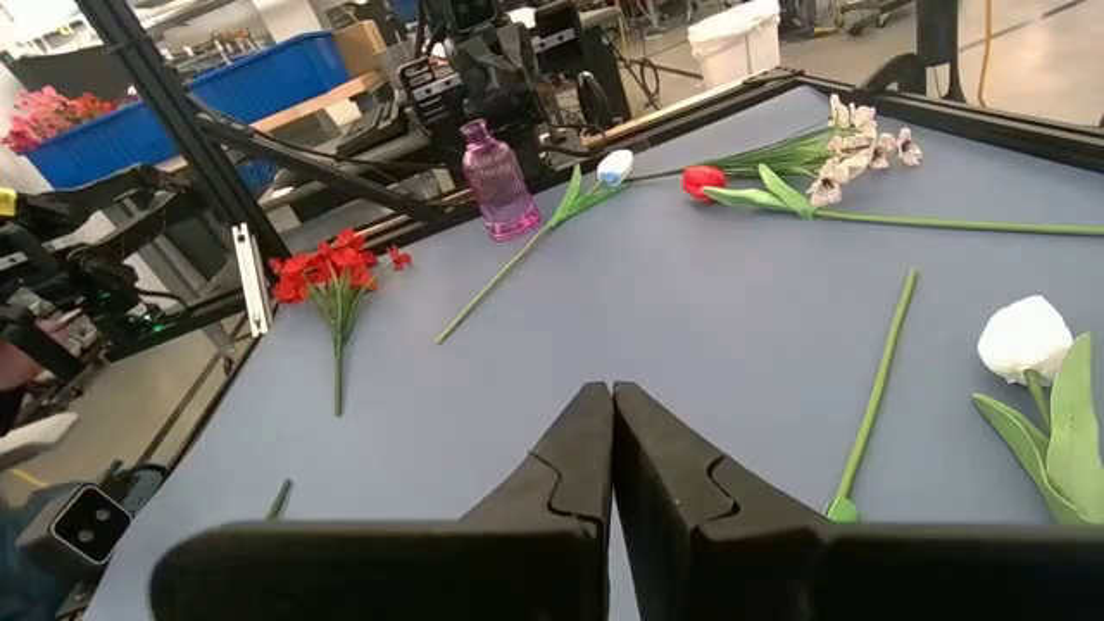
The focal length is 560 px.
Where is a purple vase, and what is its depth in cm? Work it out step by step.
Location: (492, 171)
Endpoints: (470, 121), (519, 234)
Apparent span = √((519 - 470)² + (234 - 121)²) = 123 px
True span ≈ 13.2 cm
Depth = focal length × true span / apparent span = 560 × 13.2 / 123 = 60.1 cm
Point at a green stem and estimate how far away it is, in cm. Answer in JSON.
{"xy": [1032, 378], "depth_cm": 24.2}
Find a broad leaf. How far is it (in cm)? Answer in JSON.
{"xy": [1075, 468], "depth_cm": 20.2}
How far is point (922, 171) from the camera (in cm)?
44.7
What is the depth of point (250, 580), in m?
0.03
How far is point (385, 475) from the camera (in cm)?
36.3
